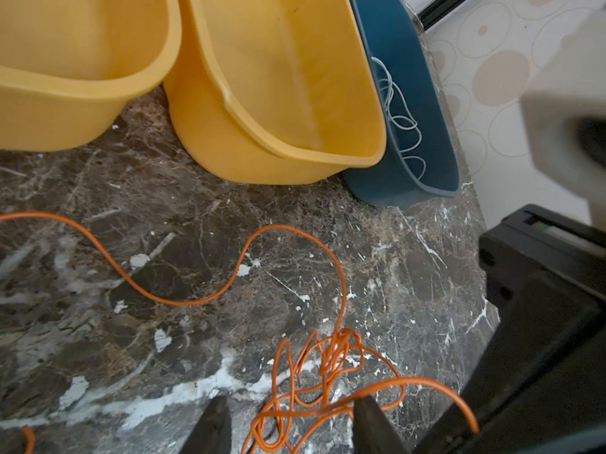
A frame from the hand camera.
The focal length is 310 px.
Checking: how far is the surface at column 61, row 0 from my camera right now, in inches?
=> The surface at column 61, row 0 sits about 6.3in away.
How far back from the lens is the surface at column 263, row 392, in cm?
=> Close to 18.6cm.
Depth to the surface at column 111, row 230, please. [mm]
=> About 151mm from the camera.
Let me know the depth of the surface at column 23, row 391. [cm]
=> 11.3cm from the camera.
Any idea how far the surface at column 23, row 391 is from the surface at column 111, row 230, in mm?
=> roughly 69mm
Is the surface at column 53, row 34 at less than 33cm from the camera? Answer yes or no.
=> yes
